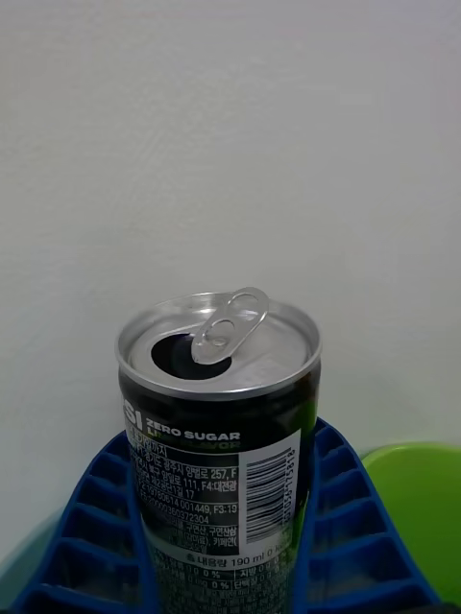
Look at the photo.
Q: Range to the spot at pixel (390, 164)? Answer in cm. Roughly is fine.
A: 17 cm
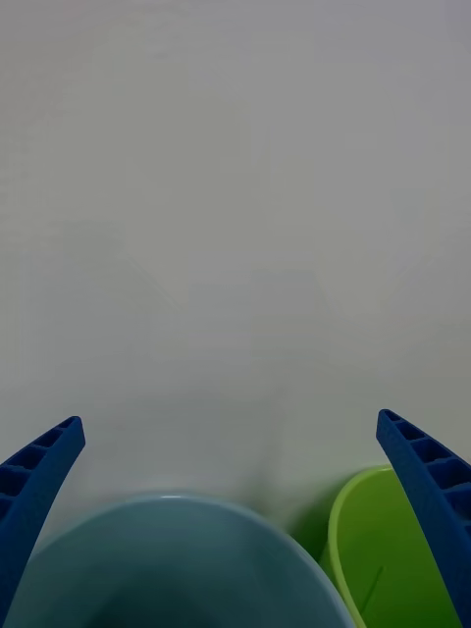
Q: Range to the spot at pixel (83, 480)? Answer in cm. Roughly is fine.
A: 20 cm
